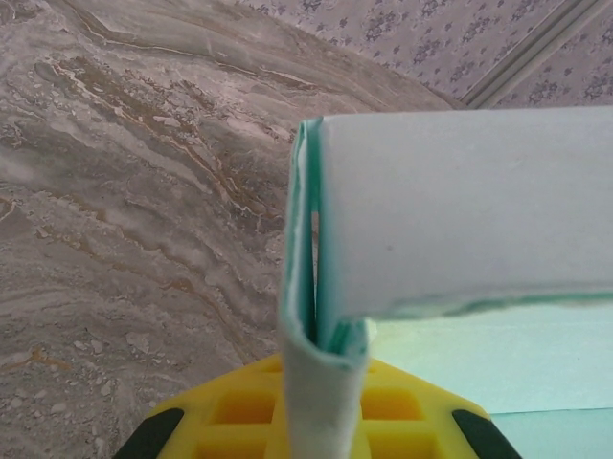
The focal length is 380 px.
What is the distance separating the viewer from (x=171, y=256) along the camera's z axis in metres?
0.188

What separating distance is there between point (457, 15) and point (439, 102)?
12.6cm

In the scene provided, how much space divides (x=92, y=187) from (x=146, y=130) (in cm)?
5.7

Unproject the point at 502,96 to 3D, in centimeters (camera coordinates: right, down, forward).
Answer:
(36.5, -25.6, 71.2)

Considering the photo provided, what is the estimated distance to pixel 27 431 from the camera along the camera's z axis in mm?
123

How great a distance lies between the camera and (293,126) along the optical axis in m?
0.319

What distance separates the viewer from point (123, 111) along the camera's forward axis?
0.730 feet

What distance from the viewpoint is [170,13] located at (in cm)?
30.9

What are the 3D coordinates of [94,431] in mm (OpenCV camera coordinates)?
(-78, 72, 133)

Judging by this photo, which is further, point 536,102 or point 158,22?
point 536,102

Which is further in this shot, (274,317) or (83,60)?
(83,60)

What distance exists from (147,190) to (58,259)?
5.8 centimetres

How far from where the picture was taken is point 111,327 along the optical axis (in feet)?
0.508

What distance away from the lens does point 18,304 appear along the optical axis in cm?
14.1

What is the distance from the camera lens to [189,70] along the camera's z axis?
0.921 feet

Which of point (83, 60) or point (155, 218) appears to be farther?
point (83, 60)

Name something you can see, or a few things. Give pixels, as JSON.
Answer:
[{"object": "box", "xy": [321, 382]}]

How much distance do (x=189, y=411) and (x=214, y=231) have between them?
15.5 cm
